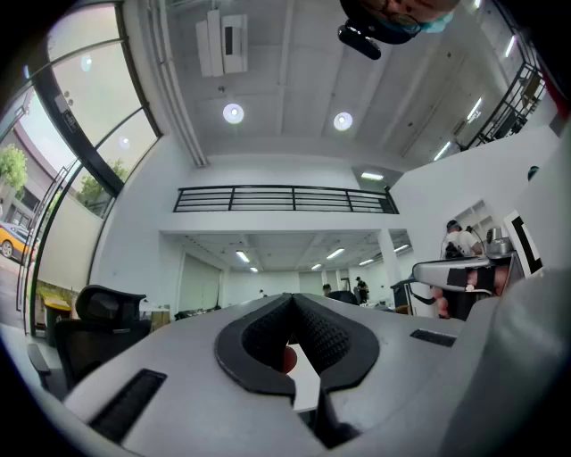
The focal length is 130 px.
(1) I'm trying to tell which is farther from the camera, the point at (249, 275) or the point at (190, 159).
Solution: the point at (249, 275)
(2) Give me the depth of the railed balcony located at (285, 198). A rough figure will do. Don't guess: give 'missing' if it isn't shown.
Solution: approximately 3.2 m
